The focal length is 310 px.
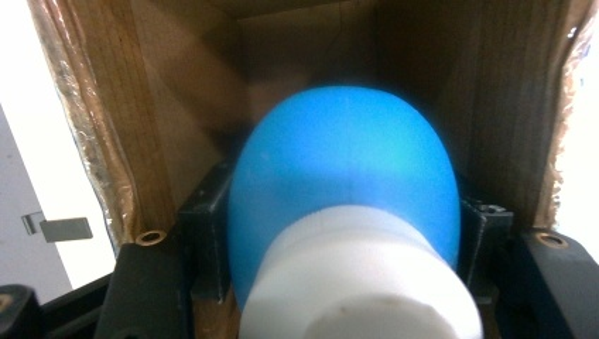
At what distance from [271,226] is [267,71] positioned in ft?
0.548

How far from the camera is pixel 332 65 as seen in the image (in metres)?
0.213

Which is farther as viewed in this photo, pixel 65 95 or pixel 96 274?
pixel 96 274

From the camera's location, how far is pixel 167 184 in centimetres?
7.8

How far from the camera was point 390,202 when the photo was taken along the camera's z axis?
7.0 centimetres

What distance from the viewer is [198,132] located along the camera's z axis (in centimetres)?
10.4

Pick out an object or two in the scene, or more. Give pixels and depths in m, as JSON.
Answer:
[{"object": "cardboard box", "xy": [488, 106], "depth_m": 0.089}]

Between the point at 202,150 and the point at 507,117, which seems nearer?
the point at 507,117

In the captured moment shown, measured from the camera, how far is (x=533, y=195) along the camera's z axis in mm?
65

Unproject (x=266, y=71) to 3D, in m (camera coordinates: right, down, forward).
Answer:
(-0.024, -0.069, 0.216)

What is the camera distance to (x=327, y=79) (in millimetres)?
216

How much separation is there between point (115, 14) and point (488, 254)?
0.107 meters

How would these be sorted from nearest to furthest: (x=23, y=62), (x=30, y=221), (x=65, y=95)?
1. (x=65, y=95)
2. (x=23, y=62)
3. (x=30, y=221)

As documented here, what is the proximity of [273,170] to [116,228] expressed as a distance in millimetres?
35

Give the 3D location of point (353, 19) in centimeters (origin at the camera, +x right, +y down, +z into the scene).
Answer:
(3.6, -10.1, 20.4)

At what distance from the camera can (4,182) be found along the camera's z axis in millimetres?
278

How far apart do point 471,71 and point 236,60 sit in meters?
0.139

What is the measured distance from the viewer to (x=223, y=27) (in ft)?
0.550
